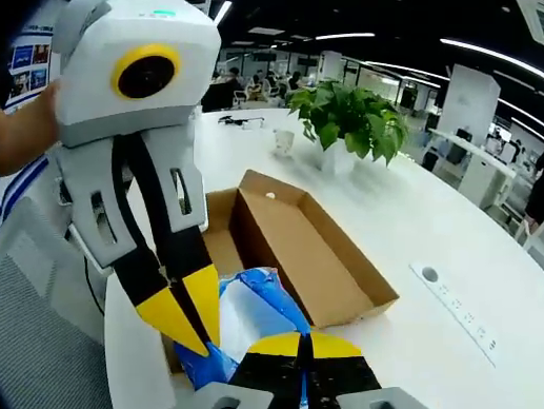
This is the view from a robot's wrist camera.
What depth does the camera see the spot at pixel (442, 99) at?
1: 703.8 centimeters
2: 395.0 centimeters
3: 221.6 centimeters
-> 2
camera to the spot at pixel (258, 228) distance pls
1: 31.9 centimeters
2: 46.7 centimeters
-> 1
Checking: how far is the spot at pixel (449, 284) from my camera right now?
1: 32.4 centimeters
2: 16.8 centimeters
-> 1
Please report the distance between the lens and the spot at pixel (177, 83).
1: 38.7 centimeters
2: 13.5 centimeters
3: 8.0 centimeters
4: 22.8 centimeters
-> 3
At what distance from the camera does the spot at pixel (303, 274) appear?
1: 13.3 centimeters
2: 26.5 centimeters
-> 2
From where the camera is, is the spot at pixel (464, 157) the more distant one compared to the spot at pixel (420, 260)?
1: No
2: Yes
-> 2
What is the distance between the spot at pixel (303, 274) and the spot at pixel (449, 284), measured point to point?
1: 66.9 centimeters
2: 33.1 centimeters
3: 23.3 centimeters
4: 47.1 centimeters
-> 2
